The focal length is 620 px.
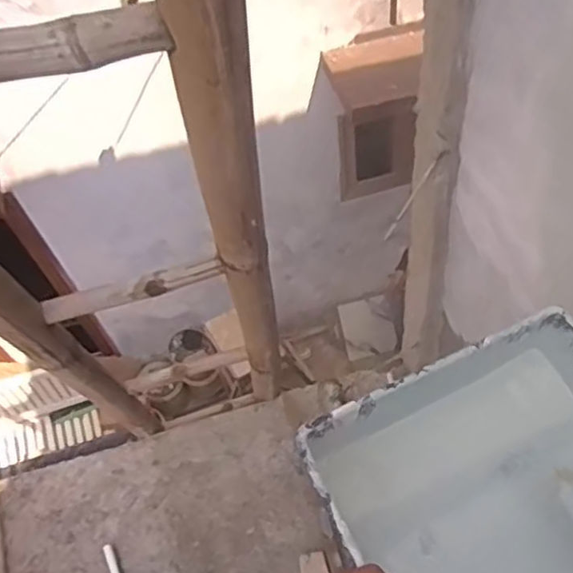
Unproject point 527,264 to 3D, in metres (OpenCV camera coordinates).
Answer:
(0.361, -0.032, 0.892)

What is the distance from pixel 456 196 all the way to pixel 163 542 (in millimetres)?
1116

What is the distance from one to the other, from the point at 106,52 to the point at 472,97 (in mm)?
569

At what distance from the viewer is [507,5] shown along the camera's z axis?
2.589 ft

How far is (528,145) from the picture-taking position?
82.4cm

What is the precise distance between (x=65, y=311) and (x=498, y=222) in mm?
662

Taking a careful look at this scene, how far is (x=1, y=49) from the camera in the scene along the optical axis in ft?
1.854

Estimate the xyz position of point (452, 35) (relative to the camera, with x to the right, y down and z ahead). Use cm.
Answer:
(24.6, -35.3, 92.7)

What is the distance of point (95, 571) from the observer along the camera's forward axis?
1537 millimetres

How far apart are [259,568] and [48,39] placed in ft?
4.226

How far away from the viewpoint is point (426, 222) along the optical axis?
1.220 m

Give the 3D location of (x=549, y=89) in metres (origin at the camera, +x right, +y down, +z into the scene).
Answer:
(0.316, -0.232, 0.738)

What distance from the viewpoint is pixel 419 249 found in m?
1.302

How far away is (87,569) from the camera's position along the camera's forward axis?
1.542 metres

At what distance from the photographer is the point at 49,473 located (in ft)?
5.710

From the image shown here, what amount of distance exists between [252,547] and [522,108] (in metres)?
1.189

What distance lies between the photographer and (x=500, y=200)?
93.7 cm
